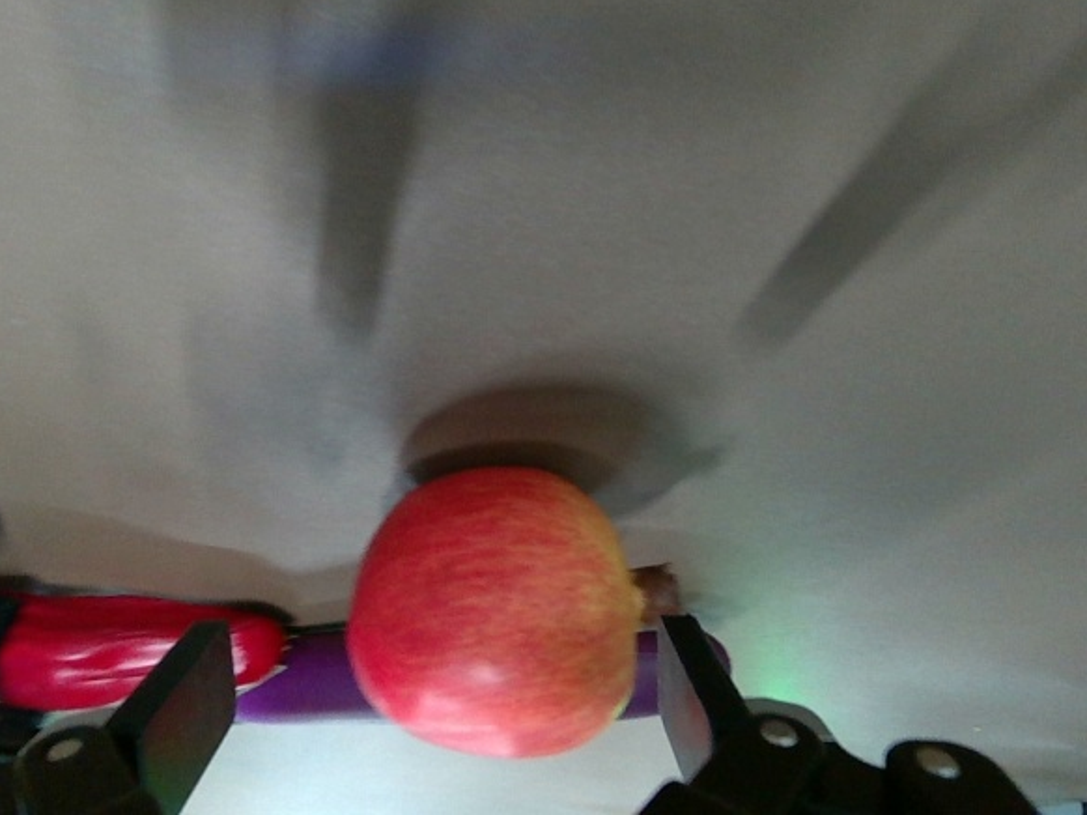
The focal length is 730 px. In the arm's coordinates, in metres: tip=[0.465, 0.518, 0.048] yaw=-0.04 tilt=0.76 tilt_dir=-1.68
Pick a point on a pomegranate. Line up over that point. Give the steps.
Pomegranate: at (495, 610)
Spot straight below the gripper: (450, 610)
Gap right in the picture ≈ 0.010 m
Gap up in the picture ≈ 0.001 m
Picture right, in the arm's axes = (cos(yaw), sin(yaw)) = (cos(-0.04), sin(-0.04)) = (0.999, -0.040)
Picture up, in the arm's axes = (-sin(yaw), cos(yaw)) = (0.040, 0.999)
Move = gap right × picture right + gap up × picture up = 0.010 × (0.999, -0.040) + 0.001 × (0.040, 0.999) = (0.010, 0.001) m
New position = tip + move = (0.465, 0.518) + (0.010, 0.001) = (0.475, 0.519) m
Length of the move = √(0.010² + 0.001²) = 0.010 m
Lined up already (within 0.02 m)? 0.010 < 0.02, so yes
